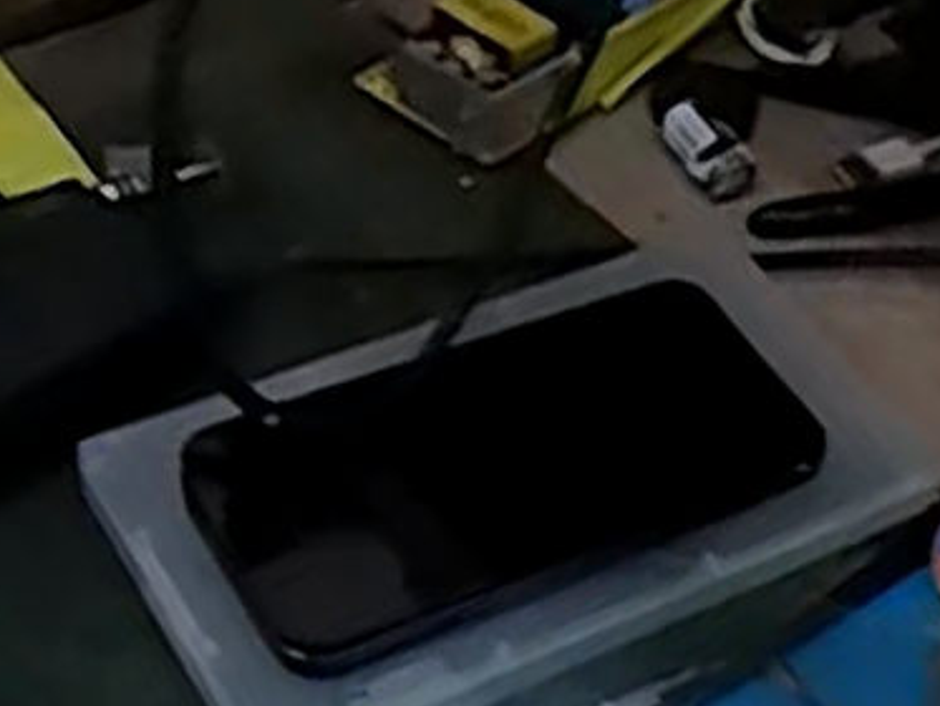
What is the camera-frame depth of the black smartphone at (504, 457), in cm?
46.5
